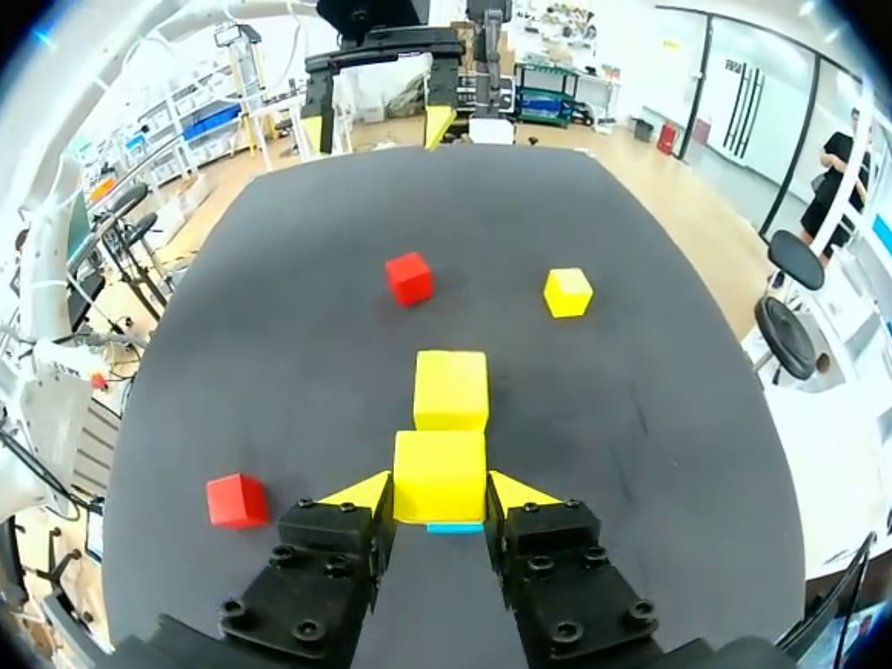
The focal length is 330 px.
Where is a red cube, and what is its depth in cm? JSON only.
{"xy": [408, 272], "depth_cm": 26.2}
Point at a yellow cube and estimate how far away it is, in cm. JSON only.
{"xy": [439, 465], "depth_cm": 9.8}
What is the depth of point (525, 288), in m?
0.292
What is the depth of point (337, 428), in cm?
21.7
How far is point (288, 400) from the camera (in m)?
0.228
